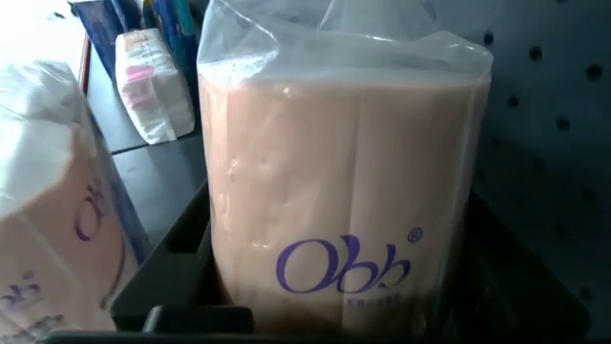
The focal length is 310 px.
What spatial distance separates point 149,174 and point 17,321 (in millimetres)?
313

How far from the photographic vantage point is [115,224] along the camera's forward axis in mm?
171

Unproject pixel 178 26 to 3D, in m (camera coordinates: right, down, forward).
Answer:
(-0.229, -0.269, 0.573)

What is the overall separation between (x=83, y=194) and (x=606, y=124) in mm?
261

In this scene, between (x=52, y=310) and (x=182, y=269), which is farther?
(x=52, y=310)

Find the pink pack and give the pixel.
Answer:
[344, 191]

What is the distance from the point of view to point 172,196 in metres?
0.390

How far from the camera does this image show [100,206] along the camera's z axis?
0.154 metres

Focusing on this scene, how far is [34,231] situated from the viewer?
0.116 m

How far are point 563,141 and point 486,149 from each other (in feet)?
0.154

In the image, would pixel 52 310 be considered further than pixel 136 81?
No

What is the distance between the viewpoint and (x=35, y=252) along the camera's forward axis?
11.9 cm

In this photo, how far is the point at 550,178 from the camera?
193 mm

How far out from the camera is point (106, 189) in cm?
17.2

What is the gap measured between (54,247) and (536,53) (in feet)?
0.877

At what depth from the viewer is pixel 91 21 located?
527 millimetres

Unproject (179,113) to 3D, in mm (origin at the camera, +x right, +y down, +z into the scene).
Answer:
(-178, -86, 454)
